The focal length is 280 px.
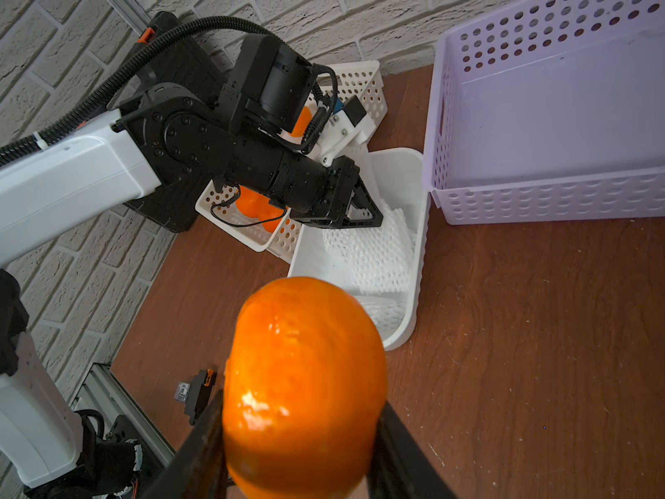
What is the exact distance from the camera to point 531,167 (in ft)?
1.150

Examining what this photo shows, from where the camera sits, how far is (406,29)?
0.486 meters

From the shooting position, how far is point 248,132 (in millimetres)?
239

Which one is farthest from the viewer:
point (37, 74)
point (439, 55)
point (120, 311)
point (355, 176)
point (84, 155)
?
point (120, 311)

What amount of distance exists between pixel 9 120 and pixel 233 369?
2.447 ft

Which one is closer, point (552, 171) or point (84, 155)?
point (84, 155)

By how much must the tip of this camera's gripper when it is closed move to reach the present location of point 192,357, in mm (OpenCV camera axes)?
(-241, 130, 379)

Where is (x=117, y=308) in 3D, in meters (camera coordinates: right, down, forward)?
(-0.538, 0.137, 0.639)

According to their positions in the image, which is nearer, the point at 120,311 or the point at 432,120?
the point at 432,120

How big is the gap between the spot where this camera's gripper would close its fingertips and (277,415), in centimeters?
3.5

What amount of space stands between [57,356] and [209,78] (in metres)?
0.681

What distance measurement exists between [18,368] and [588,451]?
1.671 feet

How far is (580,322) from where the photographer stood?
0.912 feet

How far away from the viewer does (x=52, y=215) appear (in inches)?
7.18

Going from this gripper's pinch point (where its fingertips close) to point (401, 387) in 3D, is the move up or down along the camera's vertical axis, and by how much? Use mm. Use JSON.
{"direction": "down", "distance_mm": 89}

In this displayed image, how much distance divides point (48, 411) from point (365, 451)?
0.407 meters

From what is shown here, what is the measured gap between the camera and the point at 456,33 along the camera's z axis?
1.264ft

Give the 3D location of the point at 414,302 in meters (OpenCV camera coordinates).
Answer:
(0.078, 0.049, 0.291)

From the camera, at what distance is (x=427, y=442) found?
0.943 feet

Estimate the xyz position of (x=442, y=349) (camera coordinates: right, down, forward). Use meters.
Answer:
(0.113, 0.099, 0.314)

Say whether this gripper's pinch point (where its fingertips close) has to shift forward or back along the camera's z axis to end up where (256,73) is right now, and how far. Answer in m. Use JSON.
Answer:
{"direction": "forward", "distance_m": 0.118}

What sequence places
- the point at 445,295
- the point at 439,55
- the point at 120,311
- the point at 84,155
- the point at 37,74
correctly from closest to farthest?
1. the point at 84,155
2. the point at 445,295
3. the point at 439,55
4. the point at 37,74
5. the point at 120,311

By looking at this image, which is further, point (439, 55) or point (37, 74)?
point (37, 74)

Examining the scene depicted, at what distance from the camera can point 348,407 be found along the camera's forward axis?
2.69 inches

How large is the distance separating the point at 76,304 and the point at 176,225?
27.2 centimetres

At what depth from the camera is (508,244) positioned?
1.076 feet
